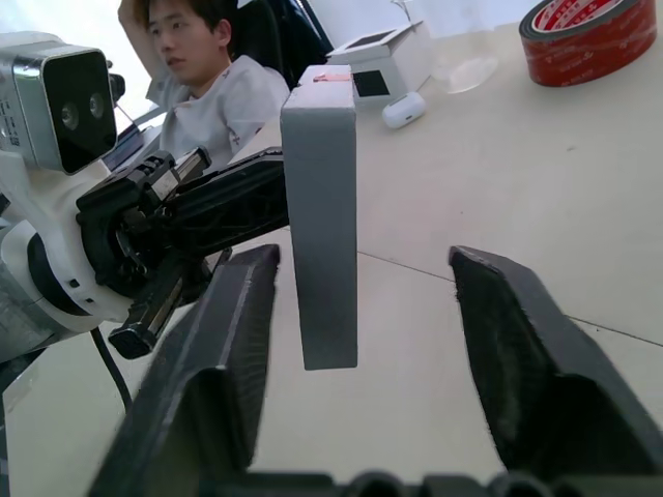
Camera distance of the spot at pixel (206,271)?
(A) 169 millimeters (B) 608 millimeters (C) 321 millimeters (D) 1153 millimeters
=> A
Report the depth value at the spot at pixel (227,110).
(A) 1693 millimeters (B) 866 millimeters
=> B
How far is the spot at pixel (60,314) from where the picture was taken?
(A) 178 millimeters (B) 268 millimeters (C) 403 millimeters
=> A
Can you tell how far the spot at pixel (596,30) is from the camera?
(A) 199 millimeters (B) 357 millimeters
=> B
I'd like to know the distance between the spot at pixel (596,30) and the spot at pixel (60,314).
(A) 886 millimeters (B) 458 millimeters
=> B
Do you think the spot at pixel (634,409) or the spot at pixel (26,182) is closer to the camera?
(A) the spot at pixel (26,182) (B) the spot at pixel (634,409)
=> B
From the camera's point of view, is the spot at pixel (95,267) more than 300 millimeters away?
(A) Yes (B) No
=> B
